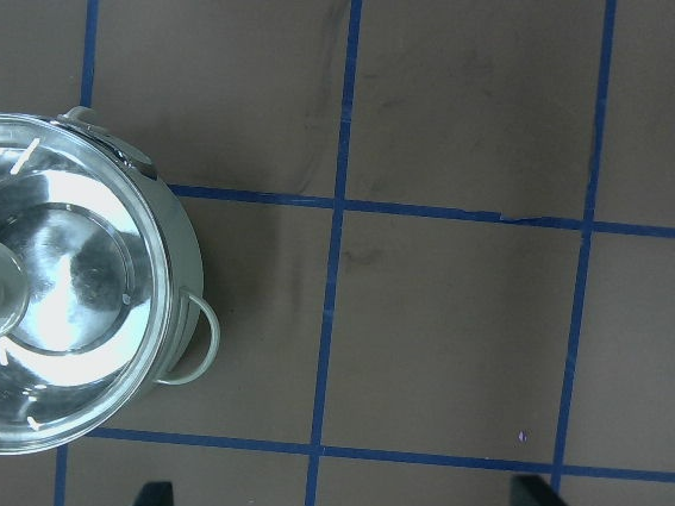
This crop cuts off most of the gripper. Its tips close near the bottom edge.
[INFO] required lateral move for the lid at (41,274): left
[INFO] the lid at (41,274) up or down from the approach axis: up
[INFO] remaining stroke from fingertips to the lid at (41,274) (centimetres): 28
